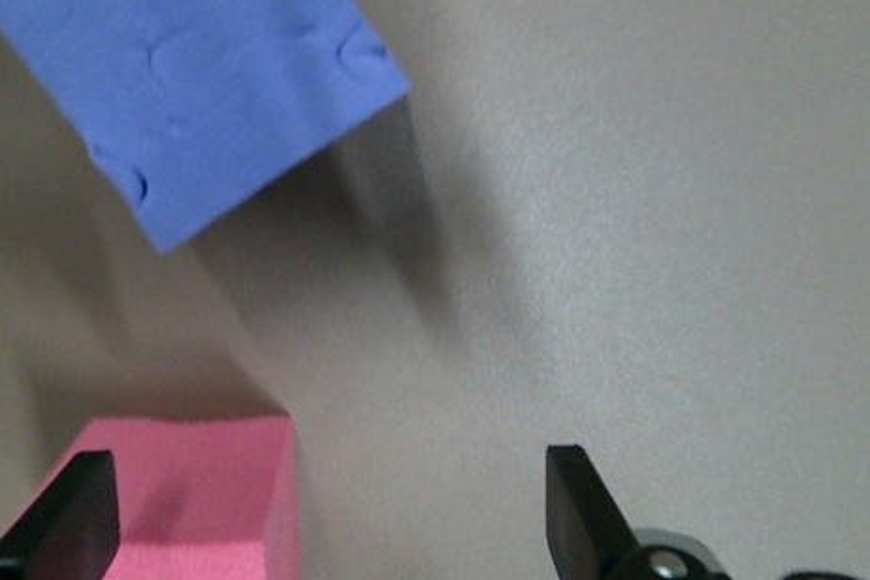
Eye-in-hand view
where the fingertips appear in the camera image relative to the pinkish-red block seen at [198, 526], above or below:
above
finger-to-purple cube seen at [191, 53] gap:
9 cm
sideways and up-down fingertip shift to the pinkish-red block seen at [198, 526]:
left by 3 cm, down by 1 cm
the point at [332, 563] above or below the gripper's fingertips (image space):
below
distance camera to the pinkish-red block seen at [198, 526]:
16 cm
